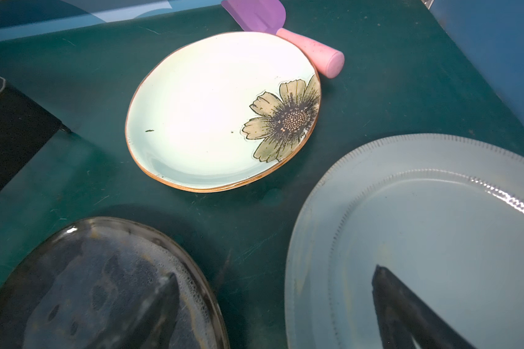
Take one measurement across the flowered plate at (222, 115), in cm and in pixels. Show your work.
Physical span: about 19.1 cm
Opposite edges: (129, 149), (317, 74)
Span in the image = sqrt((317 - 129)^2 + (149 - 74)^2) = 202 px
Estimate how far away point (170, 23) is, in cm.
32.1
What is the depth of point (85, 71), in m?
0.28
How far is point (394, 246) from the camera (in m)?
0.15
